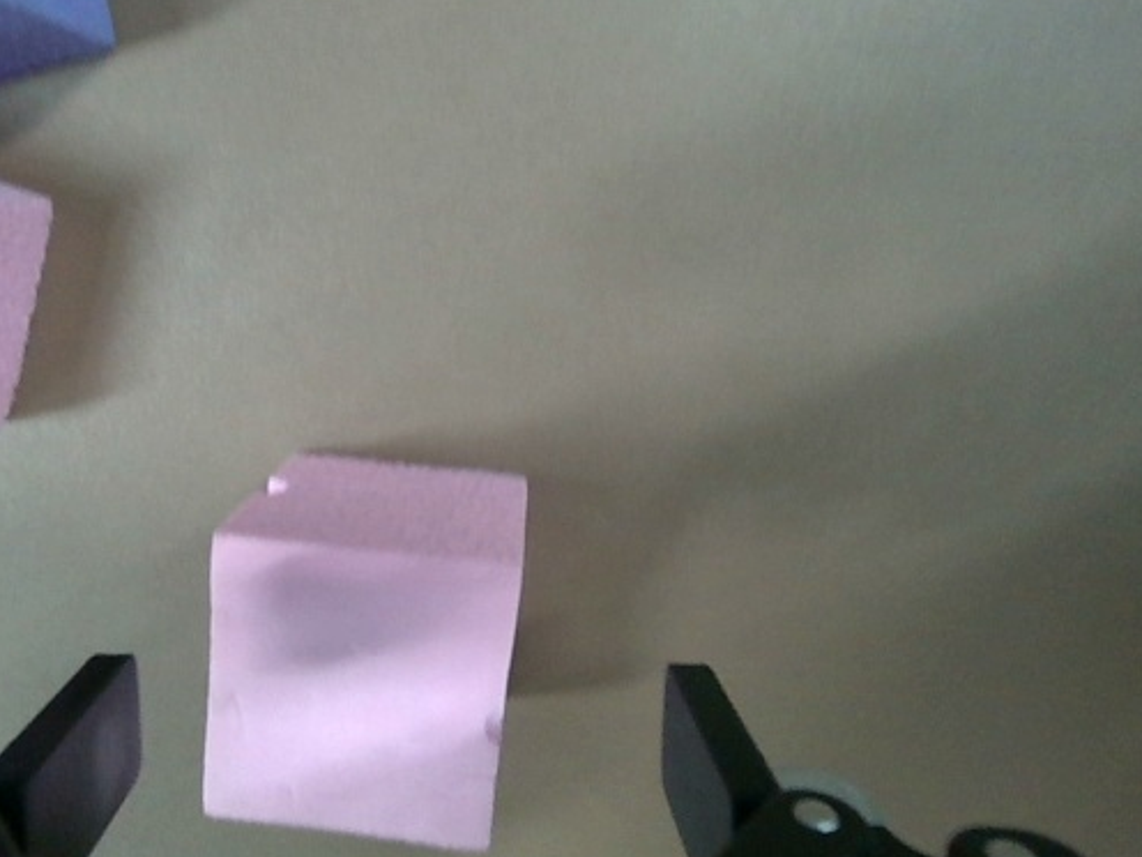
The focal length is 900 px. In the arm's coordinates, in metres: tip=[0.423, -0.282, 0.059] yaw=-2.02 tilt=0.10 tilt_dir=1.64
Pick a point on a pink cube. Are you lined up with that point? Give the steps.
Pink cube: pixel (367, 650)
Spot straight below the gripper: (406, 697)
Gap right in the image ≈ -0.007 m
Gap up in the image ≈ 0.009 m
Image right, in the arm's axes = (cos(yaw), sin(yaw)) = (cos(-2.02), sin(-2.02)) = (-0.434, -0.901)
Image up, in the arm's axes = (-sin(yaw), cos(yaw)) = (0.901, -0.434)
Move = gap right * image right + gap up * image up = -0.007 * (-0.434, -0.901) + 0.009 * (0.901, -0.434) = (0.011, 0.002) m
Target = tip + move = (0.423, -0.282) + (0.011, 0.002) = (0.434, -0.280) m
Distance to move = sqrt(0.011^2 + 0.002^2) = 0.011 m
Lined up (within 0.02 m)? 0.011 < 0.02, so yes
